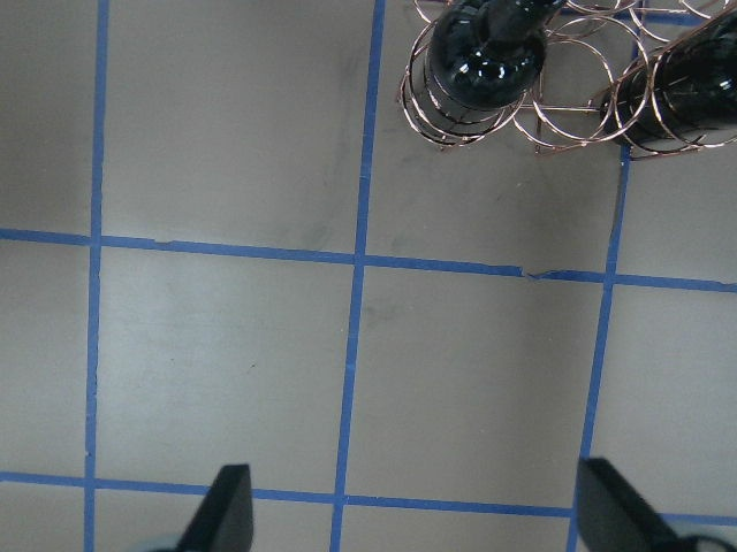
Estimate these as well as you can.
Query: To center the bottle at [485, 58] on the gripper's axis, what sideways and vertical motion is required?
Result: Right by 0.053 m, up by 0.170 m
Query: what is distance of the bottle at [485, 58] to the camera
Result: ~0.306 m
